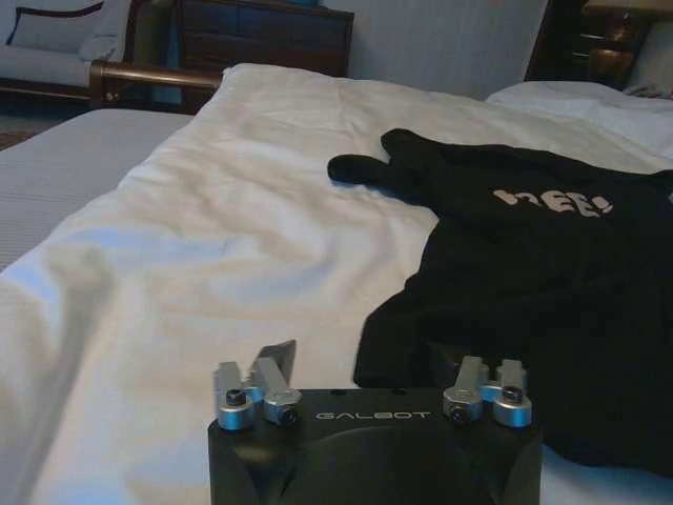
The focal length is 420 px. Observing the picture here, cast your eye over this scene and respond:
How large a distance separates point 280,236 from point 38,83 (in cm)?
303.5

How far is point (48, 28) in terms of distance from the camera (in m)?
2.905

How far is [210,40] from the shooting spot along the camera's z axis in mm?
2732

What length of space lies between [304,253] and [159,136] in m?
1.061

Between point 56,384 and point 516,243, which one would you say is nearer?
point 56,384

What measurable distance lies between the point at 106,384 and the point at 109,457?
0.048 metres

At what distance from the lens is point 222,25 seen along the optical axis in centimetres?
269.4

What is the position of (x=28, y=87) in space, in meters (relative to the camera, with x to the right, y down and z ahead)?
(-1.937, -1.061, 2.562)

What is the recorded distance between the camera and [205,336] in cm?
26.6

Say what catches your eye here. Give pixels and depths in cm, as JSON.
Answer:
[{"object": "clothes", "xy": [526, 254], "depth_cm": 37.2}]

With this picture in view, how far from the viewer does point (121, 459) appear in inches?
7.57

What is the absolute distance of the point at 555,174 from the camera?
2.123ft

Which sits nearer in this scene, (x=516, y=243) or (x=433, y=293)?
(x=433, y=293)

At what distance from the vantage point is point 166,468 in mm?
188

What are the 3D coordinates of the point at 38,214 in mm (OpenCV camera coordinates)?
(-521, -76, 710)

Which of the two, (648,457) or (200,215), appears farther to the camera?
(200,215)

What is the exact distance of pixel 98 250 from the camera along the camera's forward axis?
321 millimetres

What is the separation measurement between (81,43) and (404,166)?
133.32 inches
